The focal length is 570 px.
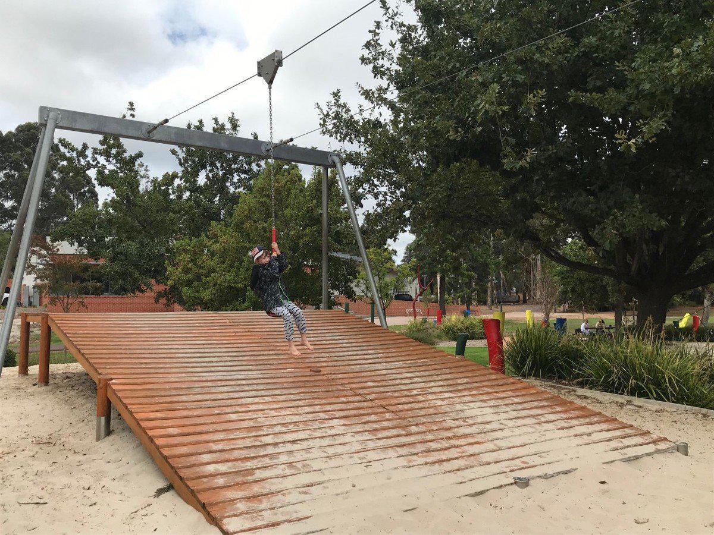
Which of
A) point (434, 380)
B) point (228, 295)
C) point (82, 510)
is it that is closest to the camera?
point (82, 510)

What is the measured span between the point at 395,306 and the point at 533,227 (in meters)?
26.4

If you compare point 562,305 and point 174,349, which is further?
point 562,305

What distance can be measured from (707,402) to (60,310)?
27.3 metres

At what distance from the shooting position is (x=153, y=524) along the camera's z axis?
385 cm

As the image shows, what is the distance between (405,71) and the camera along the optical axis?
1061 cm

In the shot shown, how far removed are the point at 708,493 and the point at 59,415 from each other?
6678mm

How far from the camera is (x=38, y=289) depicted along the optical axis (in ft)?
85.1

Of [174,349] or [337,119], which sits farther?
[337,119]

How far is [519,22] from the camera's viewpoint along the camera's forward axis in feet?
29.3

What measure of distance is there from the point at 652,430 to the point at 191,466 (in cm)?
532

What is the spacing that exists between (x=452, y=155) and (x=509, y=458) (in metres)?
6.14

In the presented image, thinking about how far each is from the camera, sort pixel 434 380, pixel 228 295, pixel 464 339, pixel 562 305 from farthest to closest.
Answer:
pixel 562 305
pixel 228 295
pixel 464 339
pixel 434 380

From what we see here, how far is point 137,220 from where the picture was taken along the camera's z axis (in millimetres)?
24875

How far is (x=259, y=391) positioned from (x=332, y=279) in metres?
11.4

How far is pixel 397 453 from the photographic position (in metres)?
4.86

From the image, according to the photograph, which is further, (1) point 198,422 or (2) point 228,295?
(2) point 228,295

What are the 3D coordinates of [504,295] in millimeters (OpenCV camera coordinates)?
(15692, 2948, 60344)

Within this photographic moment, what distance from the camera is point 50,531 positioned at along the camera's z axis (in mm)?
3832

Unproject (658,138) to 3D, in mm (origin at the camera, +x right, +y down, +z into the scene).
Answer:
(4690, -2014, 8812)

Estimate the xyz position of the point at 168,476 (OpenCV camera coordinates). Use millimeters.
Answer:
(-1429, 1587, 4297)

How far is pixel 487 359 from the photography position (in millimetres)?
13320

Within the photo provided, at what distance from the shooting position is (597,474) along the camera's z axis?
4855mm
